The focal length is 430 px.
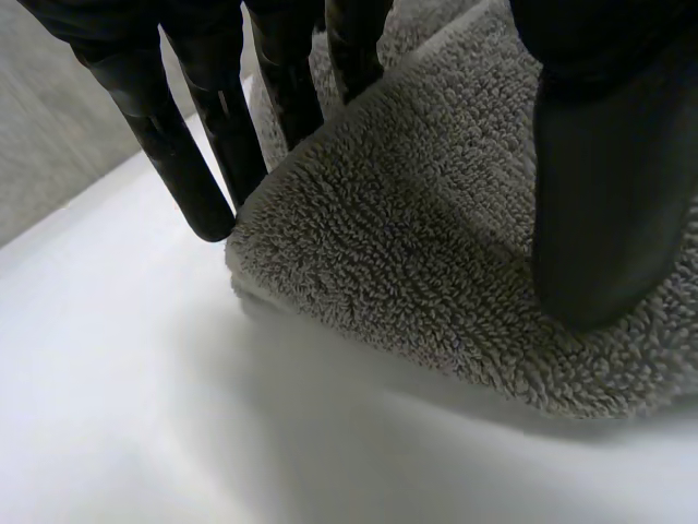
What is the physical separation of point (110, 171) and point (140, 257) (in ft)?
1.27

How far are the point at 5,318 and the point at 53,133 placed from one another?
34.6 centimetres

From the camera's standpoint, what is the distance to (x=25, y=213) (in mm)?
564

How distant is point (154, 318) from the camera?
240 mm

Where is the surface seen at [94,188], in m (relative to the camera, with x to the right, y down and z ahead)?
(-0.350, -0.106, 0.582)

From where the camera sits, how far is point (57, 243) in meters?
0.45

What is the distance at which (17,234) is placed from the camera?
56.0 centimetres

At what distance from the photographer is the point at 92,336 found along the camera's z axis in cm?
25.3

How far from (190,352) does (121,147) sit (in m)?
0.55

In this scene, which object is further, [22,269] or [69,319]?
[22,269]

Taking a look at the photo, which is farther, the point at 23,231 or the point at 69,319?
the point at 23,231

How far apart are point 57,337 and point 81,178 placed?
0.42 m

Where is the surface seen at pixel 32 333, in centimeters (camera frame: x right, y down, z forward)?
(-22.0, 4.7, 29.3)

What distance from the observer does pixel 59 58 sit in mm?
565

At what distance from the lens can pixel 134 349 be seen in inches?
8.76

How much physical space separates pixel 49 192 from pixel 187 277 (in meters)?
0.46

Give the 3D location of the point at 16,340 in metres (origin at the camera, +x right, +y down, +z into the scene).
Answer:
(-0.234, 0.052, 0.297)

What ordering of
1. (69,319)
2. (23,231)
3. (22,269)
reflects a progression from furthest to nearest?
(23,231) > (22,269) > (69,319)

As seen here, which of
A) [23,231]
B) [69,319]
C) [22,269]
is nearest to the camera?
[69,319]

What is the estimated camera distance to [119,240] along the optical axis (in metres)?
0.37

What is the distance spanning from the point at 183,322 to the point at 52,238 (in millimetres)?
351

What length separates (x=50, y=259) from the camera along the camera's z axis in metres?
0.41
